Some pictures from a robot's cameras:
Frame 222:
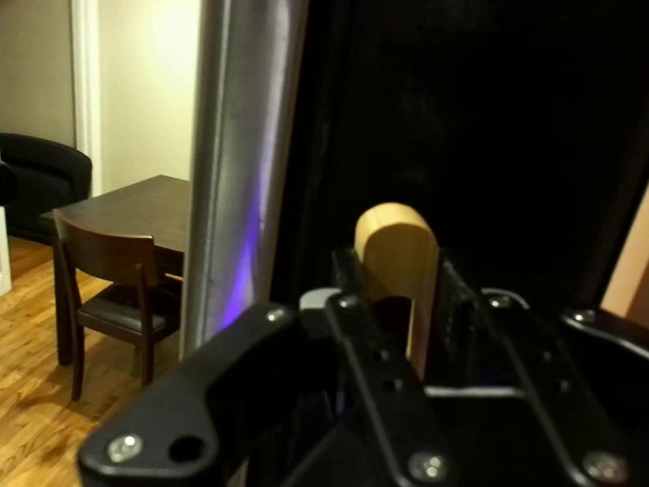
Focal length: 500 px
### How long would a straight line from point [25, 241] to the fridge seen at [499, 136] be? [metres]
Close to 4.15 meters.

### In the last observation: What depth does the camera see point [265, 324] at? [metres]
Its depth is about 0.12 meters.

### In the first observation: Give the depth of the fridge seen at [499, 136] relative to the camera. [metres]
Looks like 0.19 meters.

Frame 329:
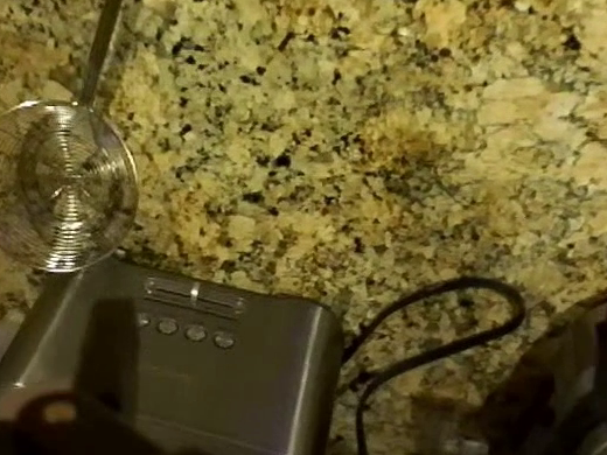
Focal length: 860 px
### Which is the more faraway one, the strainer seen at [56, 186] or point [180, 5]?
Probably the strainer seen at [56, 186].

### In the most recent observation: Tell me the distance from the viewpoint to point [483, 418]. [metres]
0.80 meters, roughly.

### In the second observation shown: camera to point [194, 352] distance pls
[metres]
Its depth is about 0.66 meters.

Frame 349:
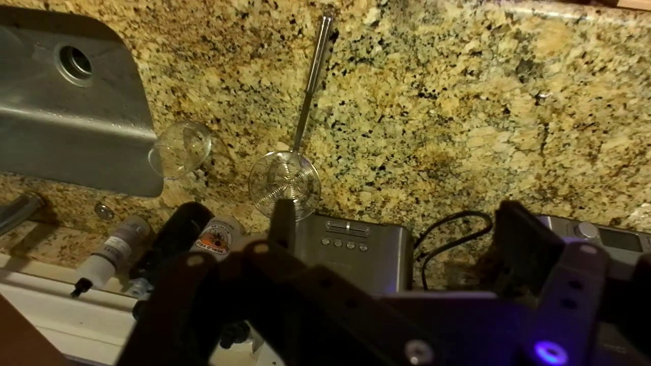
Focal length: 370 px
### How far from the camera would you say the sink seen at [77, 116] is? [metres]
It's roughly 1.07 meters from the lens.

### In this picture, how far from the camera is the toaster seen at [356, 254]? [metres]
0.67 meters from the camera.

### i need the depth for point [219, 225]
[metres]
Its depth is about 0.80 meters.

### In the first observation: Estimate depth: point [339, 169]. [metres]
Its depth is about 0.21 meters.

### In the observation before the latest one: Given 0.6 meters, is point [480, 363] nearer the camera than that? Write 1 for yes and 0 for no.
0

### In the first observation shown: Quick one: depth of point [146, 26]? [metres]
I'd estimate 3.35 meters.

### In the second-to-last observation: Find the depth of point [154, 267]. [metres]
Its depth is about 0.75 meters.

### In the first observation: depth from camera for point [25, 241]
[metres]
3.64 meters, roughly.

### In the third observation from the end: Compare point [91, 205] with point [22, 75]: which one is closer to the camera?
That's point [91, 205].

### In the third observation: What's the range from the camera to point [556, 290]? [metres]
The camera is 0.09 meters from point [556, 290].

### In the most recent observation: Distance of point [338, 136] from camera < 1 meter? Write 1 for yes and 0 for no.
1

